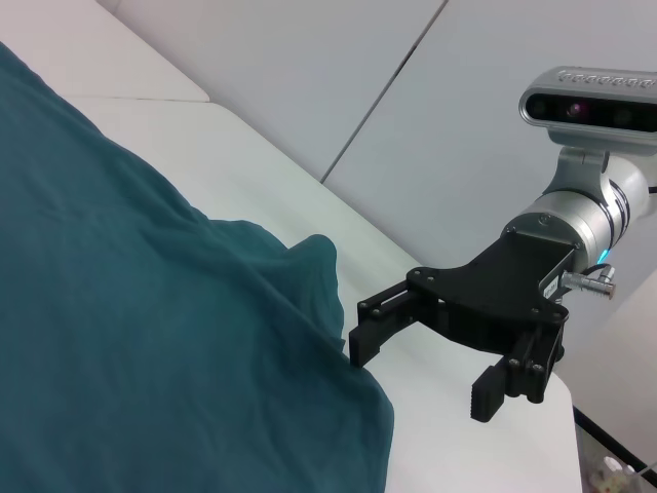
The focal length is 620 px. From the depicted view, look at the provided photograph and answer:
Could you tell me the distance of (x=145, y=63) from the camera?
2.607 ft

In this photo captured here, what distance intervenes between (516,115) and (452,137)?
7.9 centimetres

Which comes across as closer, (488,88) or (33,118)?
(33,118)

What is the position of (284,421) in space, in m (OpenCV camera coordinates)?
(-0.022, 0.105, 0.384)

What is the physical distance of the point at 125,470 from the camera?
29.0cm

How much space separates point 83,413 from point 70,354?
0.127 feet

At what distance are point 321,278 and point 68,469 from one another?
298 mm

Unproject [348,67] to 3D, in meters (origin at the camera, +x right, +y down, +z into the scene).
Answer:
(0.034, -0.233, 0.796)

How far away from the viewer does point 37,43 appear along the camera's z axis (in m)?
0.634

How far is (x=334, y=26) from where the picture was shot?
2.588 ft

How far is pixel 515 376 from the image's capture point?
27.8 centimetres

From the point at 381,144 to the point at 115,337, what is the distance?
52.4 centimetres

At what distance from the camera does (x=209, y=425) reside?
0.344 m

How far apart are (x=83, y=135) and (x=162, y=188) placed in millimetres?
81

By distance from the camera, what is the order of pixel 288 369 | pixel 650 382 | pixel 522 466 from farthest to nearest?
pixel 650 382, pixel 522 466, pixel 288 369

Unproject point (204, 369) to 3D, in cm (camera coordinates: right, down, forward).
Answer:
(-7.1, 7.2, 37.9)

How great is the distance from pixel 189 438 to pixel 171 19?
27.08 inches

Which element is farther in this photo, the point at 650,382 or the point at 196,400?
the point at 650,382

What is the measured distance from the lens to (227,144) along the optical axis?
0.735 metres

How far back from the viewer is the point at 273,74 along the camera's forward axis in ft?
2.728

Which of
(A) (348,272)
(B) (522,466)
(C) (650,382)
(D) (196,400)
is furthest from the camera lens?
(C) (650,382)

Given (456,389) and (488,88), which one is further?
(488,88)

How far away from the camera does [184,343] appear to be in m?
0.388
